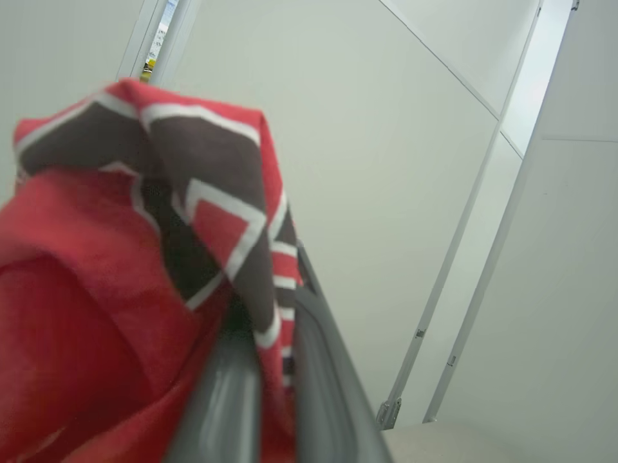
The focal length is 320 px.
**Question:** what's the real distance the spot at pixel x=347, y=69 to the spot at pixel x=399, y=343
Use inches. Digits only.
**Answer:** 31.4

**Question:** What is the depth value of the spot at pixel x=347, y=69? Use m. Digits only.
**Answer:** 0.688

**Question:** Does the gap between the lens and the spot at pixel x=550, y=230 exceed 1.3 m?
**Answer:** no

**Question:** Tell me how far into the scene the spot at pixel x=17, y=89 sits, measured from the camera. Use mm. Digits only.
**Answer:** 380

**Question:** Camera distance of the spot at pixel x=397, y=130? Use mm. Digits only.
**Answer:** 818

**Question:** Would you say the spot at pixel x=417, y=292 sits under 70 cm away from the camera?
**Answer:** no

